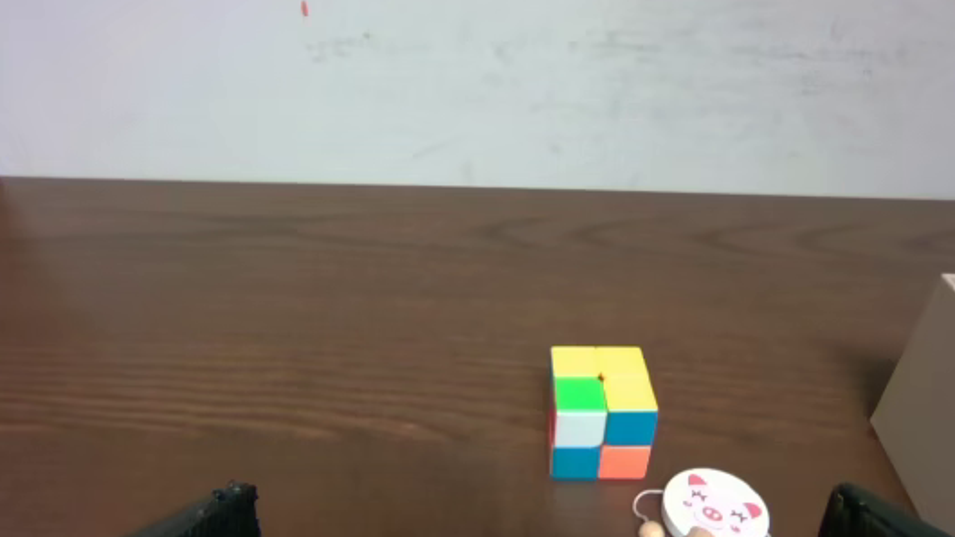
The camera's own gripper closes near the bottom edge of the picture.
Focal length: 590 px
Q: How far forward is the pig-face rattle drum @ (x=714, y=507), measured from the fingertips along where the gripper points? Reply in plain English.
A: Depth-wise, along the approach, the pig-face rattle drum @ (x=714, y=507) lies in front of the fingers by 0.140 m.
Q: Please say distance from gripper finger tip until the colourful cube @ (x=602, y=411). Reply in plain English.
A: The straight-line distance between the gripper tips and the colourful cube @ (x=602, y=411) is 0.188 m.
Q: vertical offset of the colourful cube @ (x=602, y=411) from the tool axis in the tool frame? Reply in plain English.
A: The gripper's vertical error to the colourful cube @ (x=602, y=411), expressed in its own frame, is 0.095 m down.
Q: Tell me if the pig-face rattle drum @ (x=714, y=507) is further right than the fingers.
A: Yes
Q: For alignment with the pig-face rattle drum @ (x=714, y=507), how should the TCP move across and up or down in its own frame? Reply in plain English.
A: In gripper coordinates, pointing the fingers straight at the pig-face rattle drum @ (x=714, y=507) calls for a shift of 0.087 m right and 0.137 m down.
